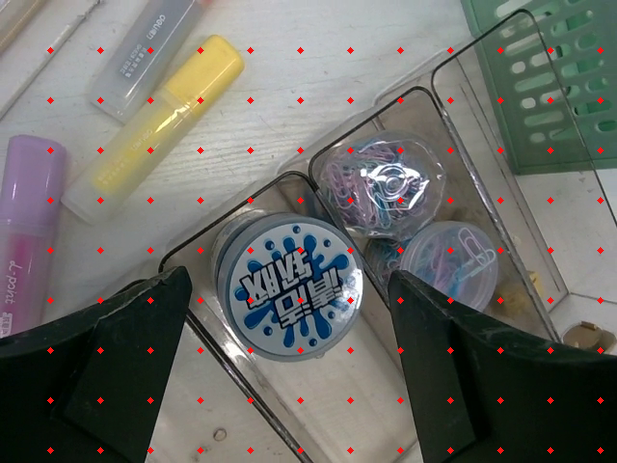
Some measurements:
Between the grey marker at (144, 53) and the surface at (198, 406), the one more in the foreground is the grey marker at (144, 53).
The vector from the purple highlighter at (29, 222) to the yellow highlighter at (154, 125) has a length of 7.5 centimetres.
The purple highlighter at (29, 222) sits 17.8 centimetres from the camera.
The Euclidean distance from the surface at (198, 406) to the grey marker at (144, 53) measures 19.8 centimetres.
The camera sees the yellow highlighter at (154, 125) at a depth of 19.1 centimetres.
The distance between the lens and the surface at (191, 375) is 22.4 centimetres.
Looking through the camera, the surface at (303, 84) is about 22.8 centimetres away.
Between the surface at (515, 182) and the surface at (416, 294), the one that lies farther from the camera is the surface at (515, 182).
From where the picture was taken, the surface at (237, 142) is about 22.0 centimetres away.
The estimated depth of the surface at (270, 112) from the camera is 22.4 centimetres.
